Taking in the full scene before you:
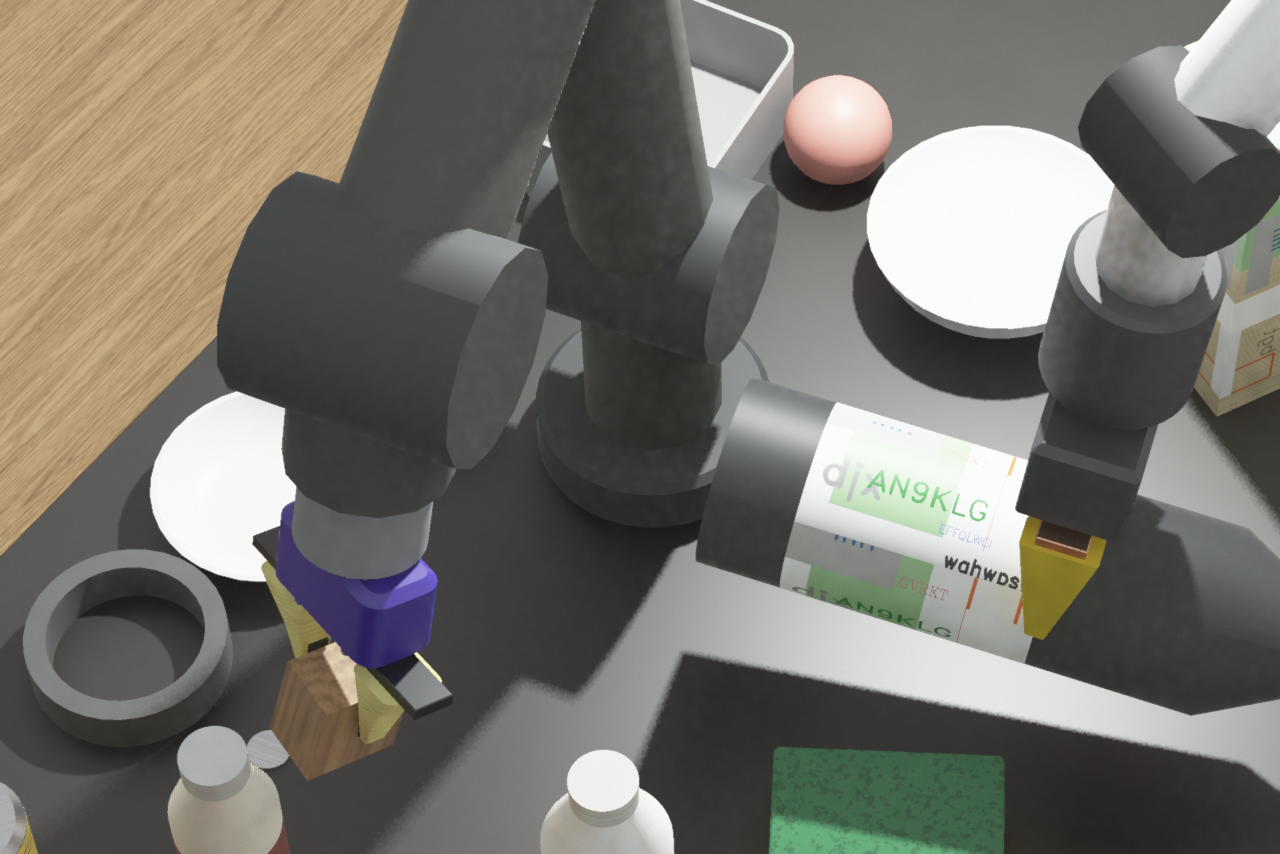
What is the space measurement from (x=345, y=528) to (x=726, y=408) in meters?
0.419

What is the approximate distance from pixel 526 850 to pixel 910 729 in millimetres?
190

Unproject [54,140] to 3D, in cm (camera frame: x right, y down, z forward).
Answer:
(-49.3, -24.1, 316.6)

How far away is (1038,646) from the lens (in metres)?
1.663

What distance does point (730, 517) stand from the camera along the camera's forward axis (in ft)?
5.475

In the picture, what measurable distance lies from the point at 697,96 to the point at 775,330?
0.162 m

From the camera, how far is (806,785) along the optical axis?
67.21 inches

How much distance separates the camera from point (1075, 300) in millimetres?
1507

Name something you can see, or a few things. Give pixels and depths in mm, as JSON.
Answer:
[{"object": "bowl", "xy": [983, 225], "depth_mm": 1946}]

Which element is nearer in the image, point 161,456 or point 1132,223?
point 1132,223

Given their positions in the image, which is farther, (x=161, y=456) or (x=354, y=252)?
(x=161, y=456)

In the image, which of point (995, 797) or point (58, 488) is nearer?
point (995, 797)

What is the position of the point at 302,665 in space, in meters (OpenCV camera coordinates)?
(-0.137, 0.097, 1.531)

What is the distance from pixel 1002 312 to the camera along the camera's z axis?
191.2 cm

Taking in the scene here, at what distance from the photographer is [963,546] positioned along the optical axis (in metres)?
1.652

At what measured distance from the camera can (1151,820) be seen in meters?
1.736

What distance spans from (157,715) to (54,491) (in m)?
1.215

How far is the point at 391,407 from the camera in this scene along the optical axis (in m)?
1.386
